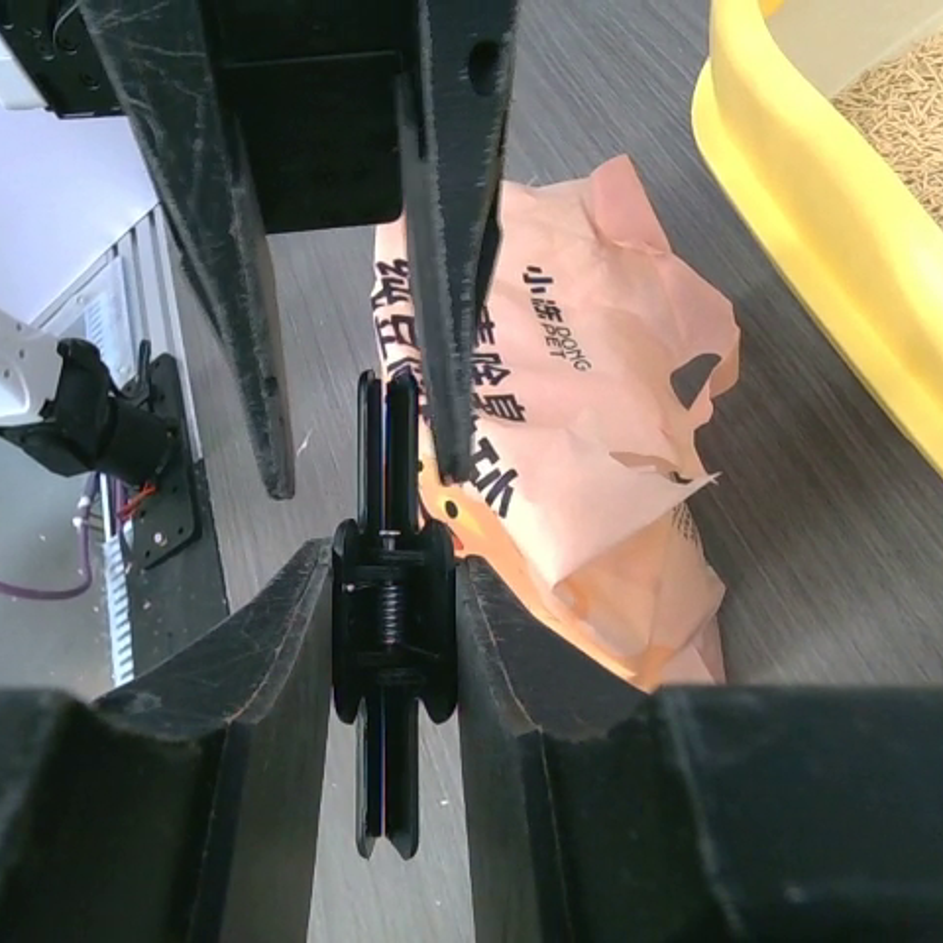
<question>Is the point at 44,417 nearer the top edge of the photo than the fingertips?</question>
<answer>yes</answer>
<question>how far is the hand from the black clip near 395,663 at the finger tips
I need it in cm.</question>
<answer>1.9</answer>
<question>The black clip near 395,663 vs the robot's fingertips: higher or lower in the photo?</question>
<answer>lower</answer>
